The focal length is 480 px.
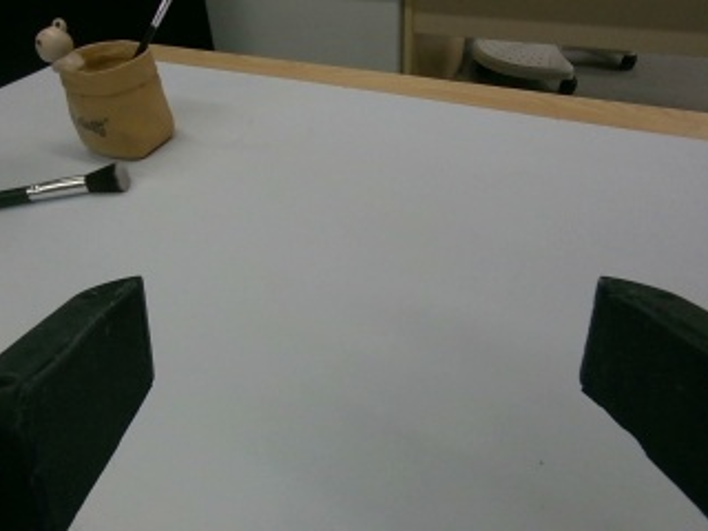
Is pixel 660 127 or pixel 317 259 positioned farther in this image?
pixel 660 127

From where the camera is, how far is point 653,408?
0.263ft

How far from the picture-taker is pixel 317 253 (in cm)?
29.9

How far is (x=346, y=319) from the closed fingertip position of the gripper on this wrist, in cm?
14.7

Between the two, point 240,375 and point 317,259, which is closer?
point 240,375

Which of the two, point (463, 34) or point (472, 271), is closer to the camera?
point (472, 271)

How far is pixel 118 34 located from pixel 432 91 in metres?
1.162

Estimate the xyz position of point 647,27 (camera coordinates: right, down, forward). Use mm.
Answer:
(723, -589, 1231)

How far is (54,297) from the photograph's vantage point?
0.280m

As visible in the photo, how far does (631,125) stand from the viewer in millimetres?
433

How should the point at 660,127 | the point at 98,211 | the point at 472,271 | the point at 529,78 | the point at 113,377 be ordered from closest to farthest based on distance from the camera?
the point at 113,377, the point at 472,271, the point at 98,211, the point at 660,127, the point at 529,78

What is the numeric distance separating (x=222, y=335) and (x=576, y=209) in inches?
9.26

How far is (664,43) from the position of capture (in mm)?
1238

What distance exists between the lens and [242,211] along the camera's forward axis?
1.100 feet

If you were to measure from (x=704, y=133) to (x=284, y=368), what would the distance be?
404 millimetres

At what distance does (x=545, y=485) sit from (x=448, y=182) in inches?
8.42

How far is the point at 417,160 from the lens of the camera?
1.221 ft

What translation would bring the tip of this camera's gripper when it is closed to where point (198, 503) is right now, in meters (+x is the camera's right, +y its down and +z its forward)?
(-0.064, 0.090, 0.077)

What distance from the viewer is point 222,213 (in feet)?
1.099

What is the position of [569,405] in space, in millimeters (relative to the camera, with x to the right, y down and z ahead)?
(94, 62, 216)

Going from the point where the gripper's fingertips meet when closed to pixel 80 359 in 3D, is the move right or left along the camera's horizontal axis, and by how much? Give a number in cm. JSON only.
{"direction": "left", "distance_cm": 4.1}

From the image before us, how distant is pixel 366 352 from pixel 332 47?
5.095 ft

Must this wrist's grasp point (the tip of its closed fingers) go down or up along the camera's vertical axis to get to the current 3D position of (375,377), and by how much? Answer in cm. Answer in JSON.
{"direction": "down", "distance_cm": 4.7}

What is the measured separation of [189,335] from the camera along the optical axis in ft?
0.836

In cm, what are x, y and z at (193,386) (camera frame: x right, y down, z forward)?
(-7.9, 5.9, 23.1)

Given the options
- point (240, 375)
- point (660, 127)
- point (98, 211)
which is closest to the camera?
point (240, 375)

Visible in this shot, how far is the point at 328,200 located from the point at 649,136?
0.253 m
